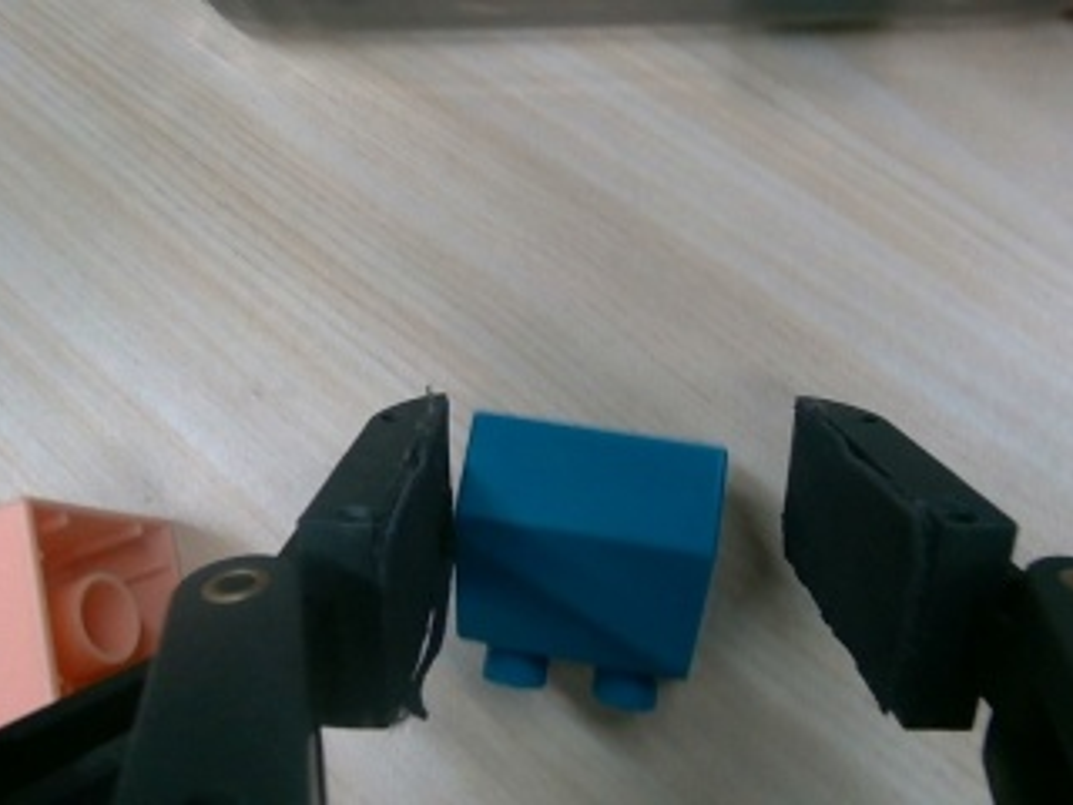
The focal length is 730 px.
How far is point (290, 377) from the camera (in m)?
0.130
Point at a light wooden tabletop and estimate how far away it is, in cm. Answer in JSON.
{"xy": [856, 236], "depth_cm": 12.7}
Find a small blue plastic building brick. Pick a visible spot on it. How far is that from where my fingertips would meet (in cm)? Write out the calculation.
Where the fingertips would meet: at (616, 444), depth ~ 11.2 cm
Small blue plastic building brick: at (591, 545), depth ~ 8.3 cm
Forward = object depth - fingertip depth = 8.3 - 11.2 = -2.9 cm
Right of the fingertips ~ -0.5 cm
Down from the fingertips ~ 1.0 cm
Distance = sqrt(forward**2 + right**2 + down**2) = sqrt((-2.9)**2 + (-0.5)**2 + 1.0**2) = 3.1 cm
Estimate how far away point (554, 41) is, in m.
0.142
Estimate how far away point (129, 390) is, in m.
0.132
